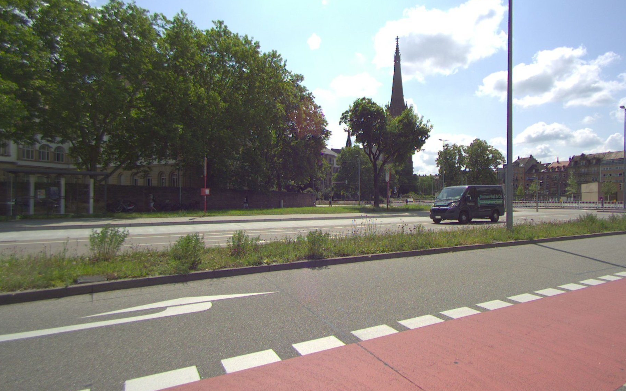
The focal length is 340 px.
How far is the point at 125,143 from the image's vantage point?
30.9m

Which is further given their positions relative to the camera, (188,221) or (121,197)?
(121,197)

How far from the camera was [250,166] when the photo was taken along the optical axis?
38397mm

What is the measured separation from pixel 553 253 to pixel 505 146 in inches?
185

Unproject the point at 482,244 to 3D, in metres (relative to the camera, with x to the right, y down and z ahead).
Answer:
(4.77, 1.32, 9.44)

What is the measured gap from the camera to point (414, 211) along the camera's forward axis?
86.4ft

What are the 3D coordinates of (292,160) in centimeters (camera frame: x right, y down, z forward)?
(-252, -421, 4268)

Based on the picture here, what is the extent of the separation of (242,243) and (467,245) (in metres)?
6.04

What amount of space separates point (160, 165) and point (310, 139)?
74.5 ft

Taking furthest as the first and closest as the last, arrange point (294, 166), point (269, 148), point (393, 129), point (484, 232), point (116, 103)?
point (269, 148), point (294, 166), point (393, 129), point (116, 103), point (484, 232)

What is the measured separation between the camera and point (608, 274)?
250 inches

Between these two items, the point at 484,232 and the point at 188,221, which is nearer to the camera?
the point at 484,232

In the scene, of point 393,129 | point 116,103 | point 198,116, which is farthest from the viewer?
point 393,129

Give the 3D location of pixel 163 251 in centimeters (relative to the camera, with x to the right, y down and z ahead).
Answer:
(-316, 115, 727)

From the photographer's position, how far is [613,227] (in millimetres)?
13526

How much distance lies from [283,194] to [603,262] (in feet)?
144

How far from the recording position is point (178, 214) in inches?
822

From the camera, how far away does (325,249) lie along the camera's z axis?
763 centimetres

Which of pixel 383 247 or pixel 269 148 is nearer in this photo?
pixel 383 247

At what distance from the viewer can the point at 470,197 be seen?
764 inches

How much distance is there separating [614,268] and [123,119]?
1170 inches

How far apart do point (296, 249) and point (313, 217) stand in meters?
14.3

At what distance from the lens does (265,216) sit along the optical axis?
20577 millimetres
